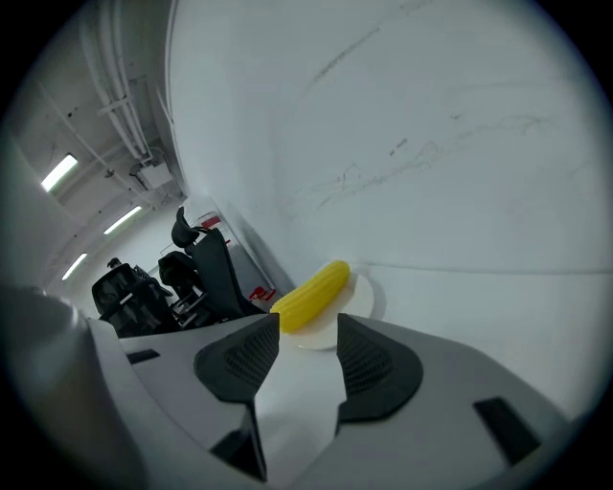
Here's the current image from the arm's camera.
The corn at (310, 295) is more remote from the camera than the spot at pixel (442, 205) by 0.083 m.
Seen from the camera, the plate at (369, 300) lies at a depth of 0.204 m.
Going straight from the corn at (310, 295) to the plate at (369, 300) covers 0.090 m.
